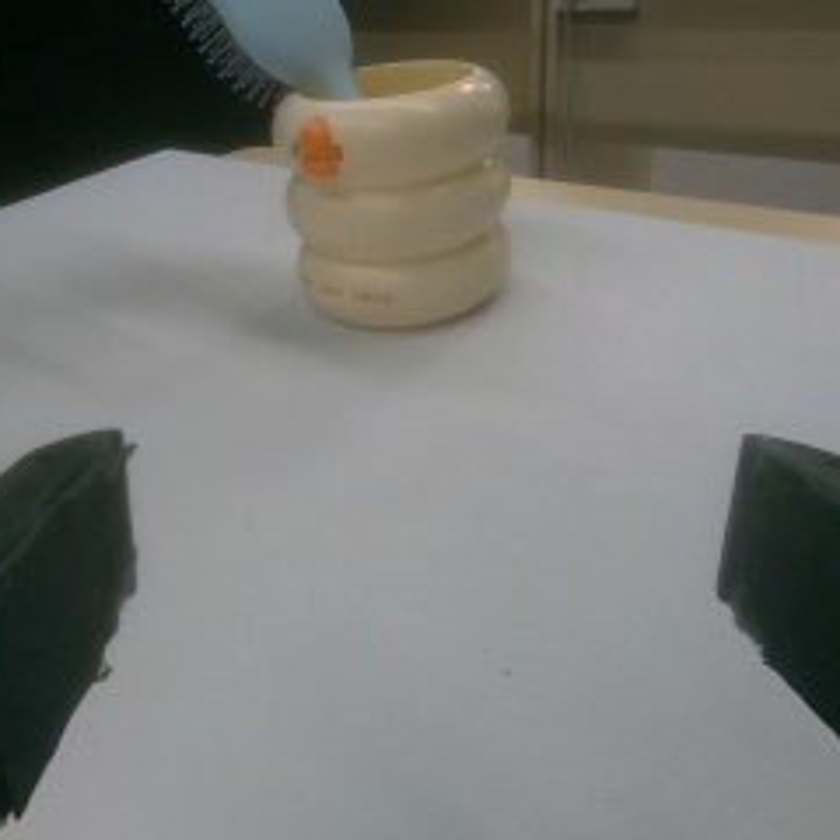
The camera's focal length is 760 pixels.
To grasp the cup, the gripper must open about 96 mm.
